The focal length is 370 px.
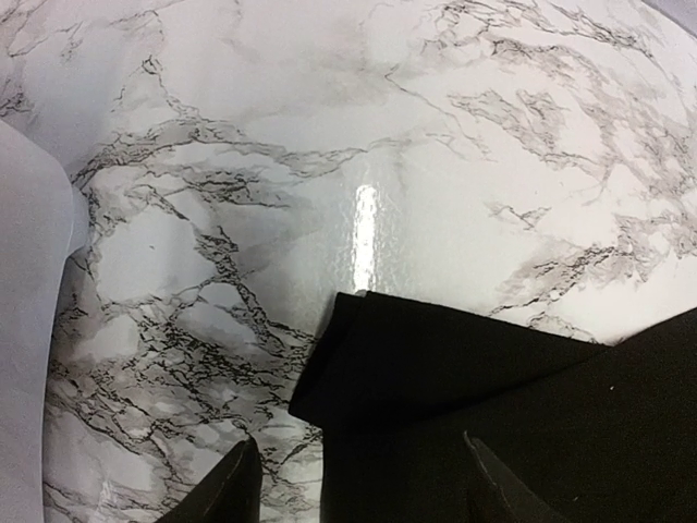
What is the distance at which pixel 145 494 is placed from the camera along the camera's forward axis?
0.137 metres

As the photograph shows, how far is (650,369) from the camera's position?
17.2 centimetres

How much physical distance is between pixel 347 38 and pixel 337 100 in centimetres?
3.6

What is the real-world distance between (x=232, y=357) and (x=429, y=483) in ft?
0.359

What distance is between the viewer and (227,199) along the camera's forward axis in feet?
0.480

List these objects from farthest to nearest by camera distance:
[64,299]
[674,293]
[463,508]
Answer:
[674,293]
[463,508]
[64,299]

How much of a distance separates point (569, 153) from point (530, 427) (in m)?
0.145

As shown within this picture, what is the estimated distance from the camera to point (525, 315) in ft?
0.532

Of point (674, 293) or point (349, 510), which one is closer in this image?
point (349, 510)

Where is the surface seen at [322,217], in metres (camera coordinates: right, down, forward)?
(-0.013, -0.021, 0.151)

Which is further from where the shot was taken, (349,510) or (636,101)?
(636,101)

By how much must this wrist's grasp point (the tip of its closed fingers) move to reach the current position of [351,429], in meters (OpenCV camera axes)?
(-0.003, 0.017, 0.057)

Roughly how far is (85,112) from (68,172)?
3.1cm

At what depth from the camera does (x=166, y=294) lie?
5.60 inches

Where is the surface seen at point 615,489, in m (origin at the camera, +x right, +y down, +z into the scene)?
(0.170, 0.144, 0.168)

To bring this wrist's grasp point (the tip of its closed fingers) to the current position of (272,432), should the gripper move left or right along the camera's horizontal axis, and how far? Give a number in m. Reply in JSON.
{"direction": "left", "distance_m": 0.037}

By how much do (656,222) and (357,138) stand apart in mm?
192

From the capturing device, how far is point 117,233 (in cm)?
14.0

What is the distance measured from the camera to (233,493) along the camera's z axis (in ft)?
0.234

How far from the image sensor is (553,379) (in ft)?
0.532

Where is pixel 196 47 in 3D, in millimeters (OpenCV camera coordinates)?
(-77, -108, 145)

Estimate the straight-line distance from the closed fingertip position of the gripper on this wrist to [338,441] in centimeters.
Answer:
6.1

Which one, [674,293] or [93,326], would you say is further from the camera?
[674,293]

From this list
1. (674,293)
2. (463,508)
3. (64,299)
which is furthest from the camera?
(674,293)

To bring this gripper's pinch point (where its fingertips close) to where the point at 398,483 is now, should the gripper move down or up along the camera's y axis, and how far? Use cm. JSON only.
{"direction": "down", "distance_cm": 4.7}

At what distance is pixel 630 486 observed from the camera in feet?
0.558

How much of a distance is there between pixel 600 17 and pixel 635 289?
0.190m
